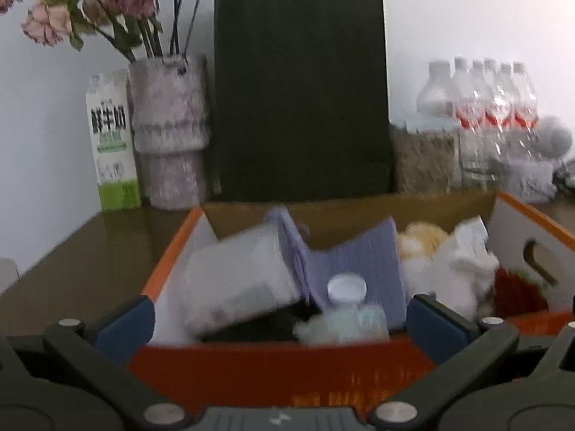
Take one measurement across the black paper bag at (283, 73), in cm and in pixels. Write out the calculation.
True size ≈ 24.8 cm
Endpoints: (215, 78), (385, 68)
Apparent size = √((385 - 215)² + (78 - 68)²) = 170 px
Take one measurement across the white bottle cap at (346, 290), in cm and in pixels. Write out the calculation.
True size ≈ 3.0 cm
Endpoints: (327, 290), (367, 290)
Apparent size = 367 - 327 = 40 px
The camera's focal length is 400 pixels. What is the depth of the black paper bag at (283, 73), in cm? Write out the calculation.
Distance = focal length · true size / apparent size = 400 · 24.8 / 170 = 58.4 cm
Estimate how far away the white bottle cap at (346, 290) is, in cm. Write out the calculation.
Distance = focal length · true size / apparent size = 400 · 3.0 / 40 = 30.0 cm
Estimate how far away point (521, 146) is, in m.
0.619
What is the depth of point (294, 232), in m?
0.278
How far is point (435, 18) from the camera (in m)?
0.613
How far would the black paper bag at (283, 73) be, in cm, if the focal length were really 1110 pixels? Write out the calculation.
Distance = focal length · true size / apparent size = 1110 · 24.8 / 170 = 161.9 cm
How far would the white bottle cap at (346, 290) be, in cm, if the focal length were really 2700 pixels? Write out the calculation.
Distance = focal length · true size / apparent size = 2700 · 3.0 / 40 = 202.5 cm
